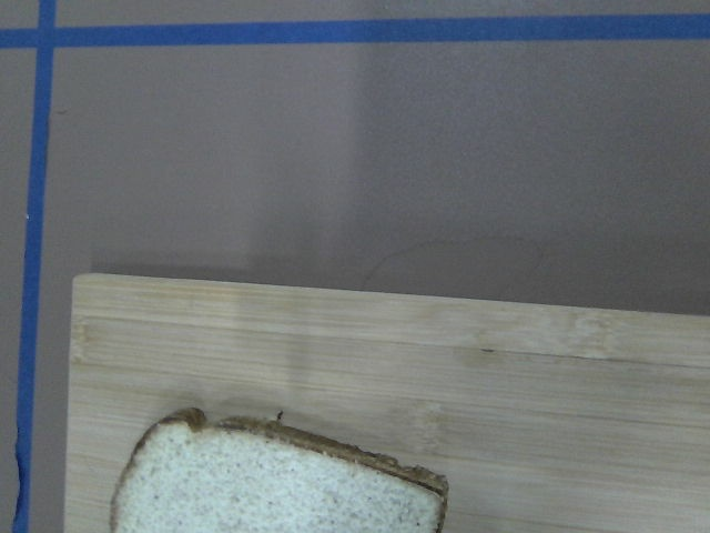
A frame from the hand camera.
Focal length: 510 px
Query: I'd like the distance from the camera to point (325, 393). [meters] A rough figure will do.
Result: 0.22 m
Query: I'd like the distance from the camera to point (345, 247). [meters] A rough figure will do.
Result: 0.24 m
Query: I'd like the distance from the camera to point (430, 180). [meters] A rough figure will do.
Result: 0.23 m
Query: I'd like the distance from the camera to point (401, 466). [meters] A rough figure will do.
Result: 0.21 m
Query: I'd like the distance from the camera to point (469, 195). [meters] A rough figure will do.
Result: 0.23 m
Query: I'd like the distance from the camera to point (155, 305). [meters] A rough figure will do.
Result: 0.24 m
